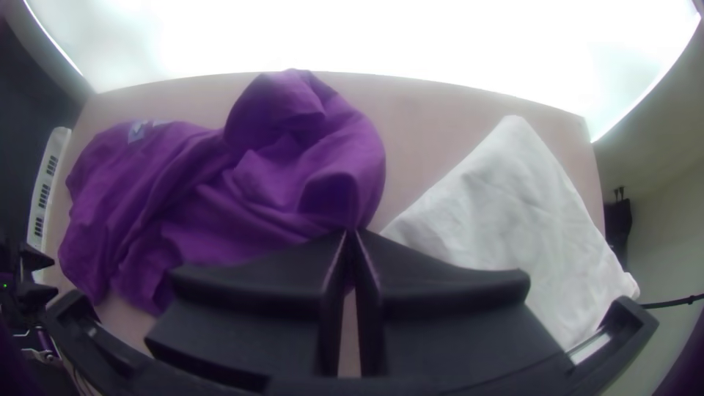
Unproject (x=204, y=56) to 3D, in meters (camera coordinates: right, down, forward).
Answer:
(-0.299, -0.226, 0.407)

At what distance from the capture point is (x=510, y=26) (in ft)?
0.986

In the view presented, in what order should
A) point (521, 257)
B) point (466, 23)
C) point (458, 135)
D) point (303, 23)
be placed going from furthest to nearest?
point (303, 23) → point (466, 23) → point (458, 135) → point (521, 257)

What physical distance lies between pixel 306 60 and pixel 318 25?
0.081 m

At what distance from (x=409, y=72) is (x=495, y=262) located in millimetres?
263

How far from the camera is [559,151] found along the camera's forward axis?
10.06 inches

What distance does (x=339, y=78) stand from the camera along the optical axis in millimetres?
319

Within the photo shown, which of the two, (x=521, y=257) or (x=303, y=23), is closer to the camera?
(x=521, y=257)

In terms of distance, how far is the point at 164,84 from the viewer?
360 millimetres

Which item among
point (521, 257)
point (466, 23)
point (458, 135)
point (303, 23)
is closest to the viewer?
point (521, 257)

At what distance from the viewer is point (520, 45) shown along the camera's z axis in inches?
12.59

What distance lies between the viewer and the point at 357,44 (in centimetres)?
35.9

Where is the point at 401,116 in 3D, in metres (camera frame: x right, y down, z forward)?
(0.057, -0.060, 0.290)

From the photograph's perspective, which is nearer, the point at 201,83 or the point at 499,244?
the point at 499,244

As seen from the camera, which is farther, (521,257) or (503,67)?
(503,67)

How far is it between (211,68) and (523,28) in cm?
54.2

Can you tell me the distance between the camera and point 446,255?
0.184 m

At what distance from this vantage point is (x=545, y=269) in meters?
0.165

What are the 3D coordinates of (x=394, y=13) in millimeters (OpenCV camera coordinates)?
(65, -243, 339)

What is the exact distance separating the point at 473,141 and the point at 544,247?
0.147m

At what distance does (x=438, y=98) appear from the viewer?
29.7 cm

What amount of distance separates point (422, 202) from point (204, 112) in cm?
31.9
